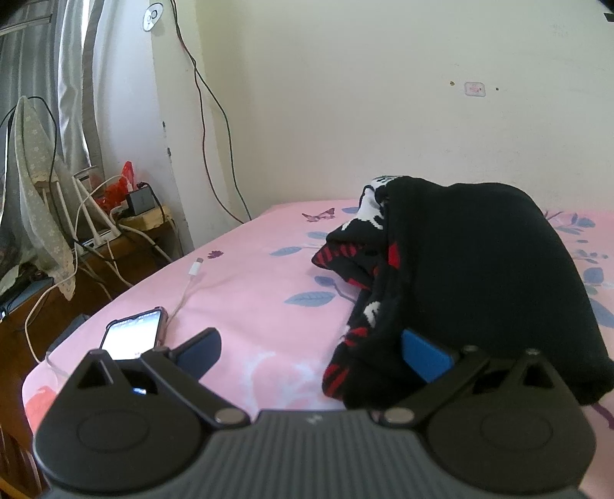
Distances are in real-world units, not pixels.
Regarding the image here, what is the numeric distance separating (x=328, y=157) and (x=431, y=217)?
349 millimetres

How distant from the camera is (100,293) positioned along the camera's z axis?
44.3 cm

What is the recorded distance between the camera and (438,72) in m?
0.363

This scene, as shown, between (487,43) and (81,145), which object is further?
(81,145)

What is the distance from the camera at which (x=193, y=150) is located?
1.882 ft

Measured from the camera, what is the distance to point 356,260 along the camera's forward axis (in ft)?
0.799

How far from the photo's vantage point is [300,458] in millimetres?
49

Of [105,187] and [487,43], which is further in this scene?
[105,187]

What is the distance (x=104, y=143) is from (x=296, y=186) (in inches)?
24.99

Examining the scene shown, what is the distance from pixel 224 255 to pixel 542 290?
1.237 ft

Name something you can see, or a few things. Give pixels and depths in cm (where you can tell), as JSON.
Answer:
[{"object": "white charging cable", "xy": [188, 288]}, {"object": "phone", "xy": [133, 334], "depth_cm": 22.8}, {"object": "pink floral bed sheet", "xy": [260, 275], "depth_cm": 32.5}]

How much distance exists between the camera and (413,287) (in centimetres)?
20.0

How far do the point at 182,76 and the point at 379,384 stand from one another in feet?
2.272

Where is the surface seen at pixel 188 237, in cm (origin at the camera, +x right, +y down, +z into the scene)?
(-28.1, -5.3, 60.1)

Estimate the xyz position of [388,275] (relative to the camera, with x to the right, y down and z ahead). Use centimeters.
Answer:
(5.7, 1.1, 21.3)

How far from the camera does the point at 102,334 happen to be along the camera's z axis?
254mm

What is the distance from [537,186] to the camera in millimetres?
364

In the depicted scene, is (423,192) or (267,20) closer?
(423,192)
